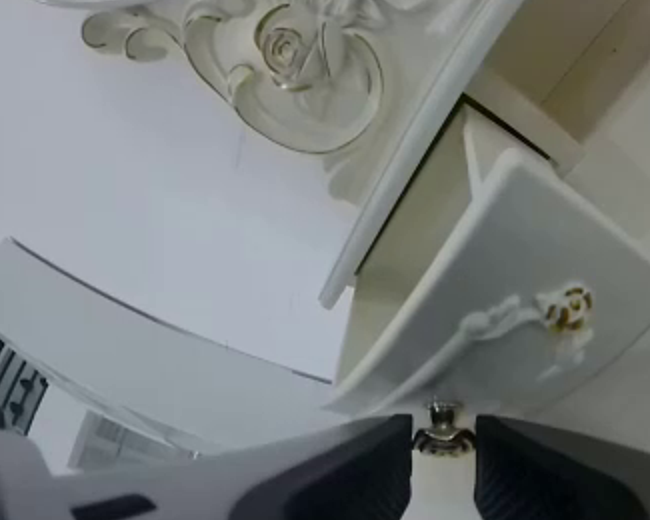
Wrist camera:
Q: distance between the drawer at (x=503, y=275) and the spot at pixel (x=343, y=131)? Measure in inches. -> approximately 8.1 inches
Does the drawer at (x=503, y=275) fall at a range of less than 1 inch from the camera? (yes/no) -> no
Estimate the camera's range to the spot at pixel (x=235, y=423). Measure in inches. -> approximately 29.8 inches
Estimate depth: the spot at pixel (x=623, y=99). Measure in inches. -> approximately 3.7 inches
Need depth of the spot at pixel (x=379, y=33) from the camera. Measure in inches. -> approximately 7.4 inches
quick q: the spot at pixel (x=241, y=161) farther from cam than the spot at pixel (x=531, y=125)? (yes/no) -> yes
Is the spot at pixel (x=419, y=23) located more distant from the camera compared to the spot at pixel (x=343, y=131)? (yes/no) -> no
